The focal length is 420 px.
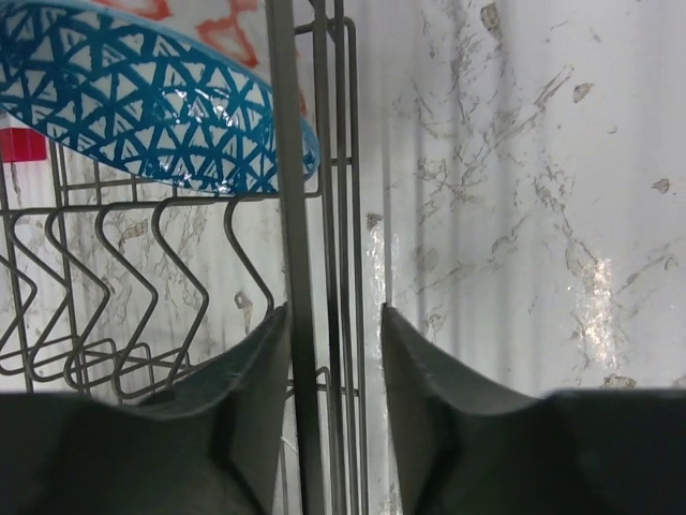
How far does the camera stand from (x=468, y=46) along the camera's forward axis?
18.1 cm

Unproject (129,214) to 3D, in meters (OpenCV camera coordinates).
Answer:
(-0.142, -0.030, 0.278)

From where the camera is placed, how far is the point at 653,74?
0.156 metres

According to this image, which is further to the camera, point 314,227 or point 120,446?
point 314,227

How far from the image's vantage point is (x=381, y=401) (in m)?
0.218

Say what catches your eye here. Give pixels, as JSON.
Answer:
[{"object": "bowl", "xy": [139, 118]}]

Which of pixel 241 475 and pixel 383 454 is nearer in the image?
pixel 241 475

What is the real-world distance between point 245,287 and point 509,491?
0.213m

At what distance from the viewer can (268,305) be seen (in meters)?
0.240

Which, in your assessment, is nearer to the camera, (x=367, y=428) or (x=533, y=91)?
(x=533, y=91)

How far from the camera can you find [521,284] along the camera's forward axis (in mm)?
184

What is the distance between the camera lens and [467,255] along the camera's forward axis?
0.192m

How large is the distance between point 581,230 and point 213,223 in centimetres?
19.2

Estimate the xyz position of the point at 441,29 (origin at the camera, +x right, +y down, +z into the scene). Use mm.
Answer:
(44, -102, 185)

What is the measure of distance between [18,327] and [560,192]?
1.341ft

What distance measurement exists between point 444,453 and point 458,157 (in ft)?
0.503

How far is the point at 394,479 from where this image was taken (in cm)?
22.0

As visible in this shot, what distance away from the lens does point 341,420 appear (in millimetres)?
228
